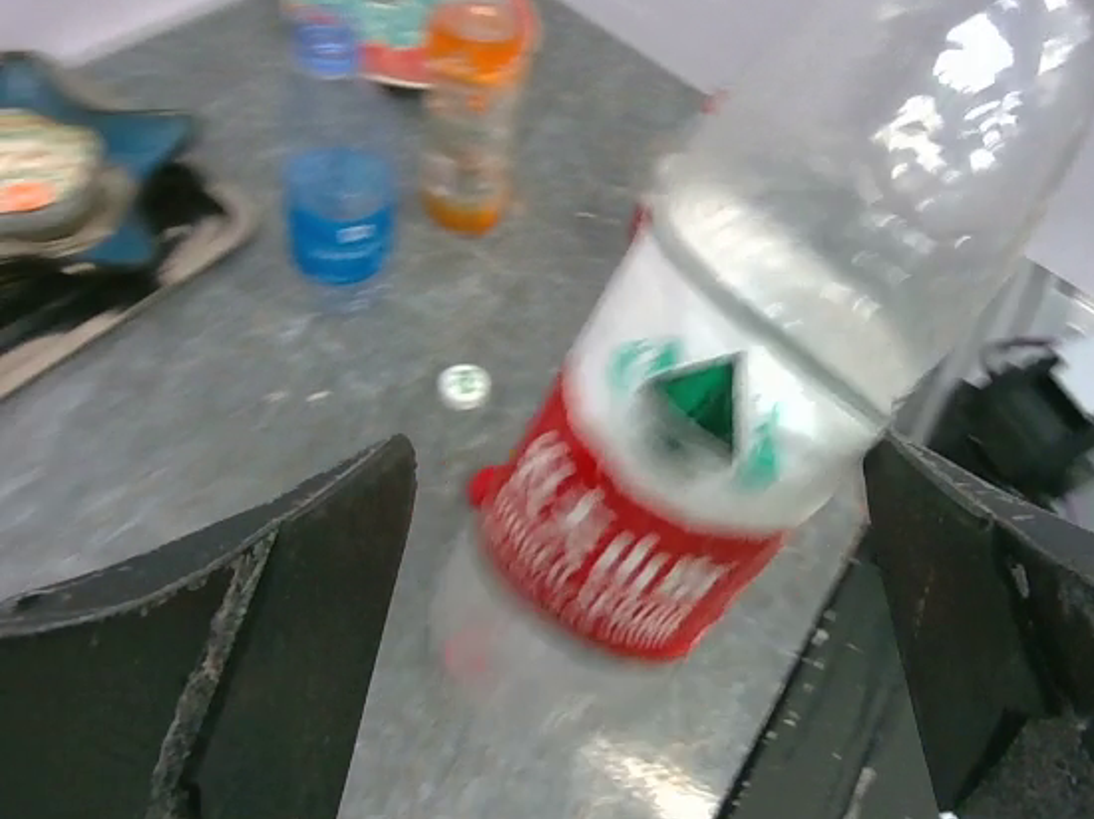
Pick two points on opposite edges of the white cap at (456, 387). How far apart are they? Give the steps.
Actual span ≈ 3.5 cm
Endpoints: (438, 387), (490, 387)
Span in pixels = 490 − 438 = 52 px
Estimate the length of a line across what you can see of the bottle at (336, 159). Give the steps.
Actual span ≈ 5.7 cm
Endpoints: (285, 164), (388, 155)
Span in pixels = √((388 − 285)² + (164 − 155)²) = 103 px
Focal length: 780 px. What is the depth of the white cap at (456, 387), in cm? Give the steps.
Distance from the camera = focal length × actual span ÷ span in pixels = 780 × 3.5 ÷ 52 = 52.5 cm
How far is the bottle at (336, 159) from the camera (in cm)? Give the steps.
Distance from the camera = focal length × actual span ÷ span in pixels = 780 × 5.7 ÷ 103 = 43.2 cm
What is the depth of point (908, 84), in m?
0.122
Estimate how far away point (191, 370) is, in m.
0.497
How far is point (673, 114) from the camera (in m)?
0.770
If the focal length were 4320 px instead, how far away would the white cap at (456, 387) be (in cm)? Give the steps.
Distance from the camera = focal length × actual span ÷ span in pixels = 4320 × 3.5 ÷ 52 = 290.8 cm
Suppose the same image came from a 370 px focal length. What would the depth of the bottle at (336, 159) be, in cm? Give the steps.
Distance from the camera = focal length × actual span ÷ span in pixels = 370 × 5.7 ÷ 103 = 20.5 cm
